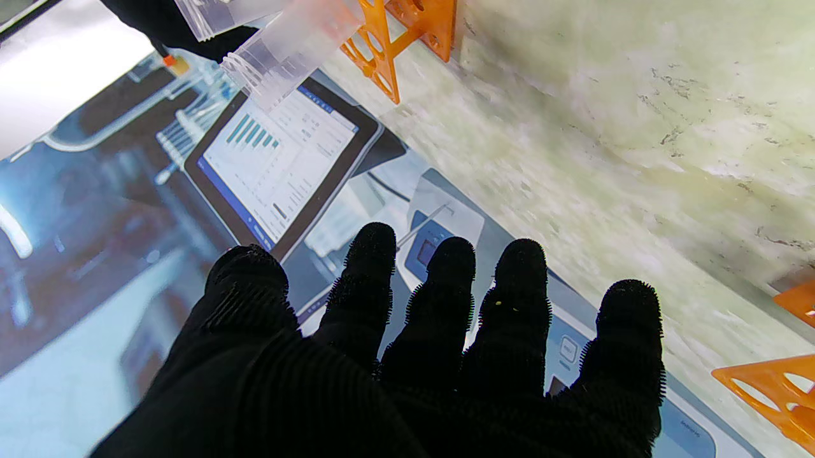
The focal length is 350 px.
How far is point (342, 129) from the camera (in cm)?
76.2
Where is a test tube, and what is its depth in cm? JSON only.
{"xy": [329, 26], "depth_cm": 18.1}
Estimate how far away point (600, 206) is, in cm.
23.7
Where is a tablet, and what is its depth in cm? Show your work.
Location: (270, 164)
Edges: (225, 224), (327, 90)
Span in the image = sqrt((327 - 225)^2 + (224 - 90)^2) = 168 px
Actual span: about 37.9 cm
Distance = focal length * actual span / span in the image = 350 * 37.9 / 168 = 79.0 cm
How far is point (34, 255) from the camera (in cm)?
76.2
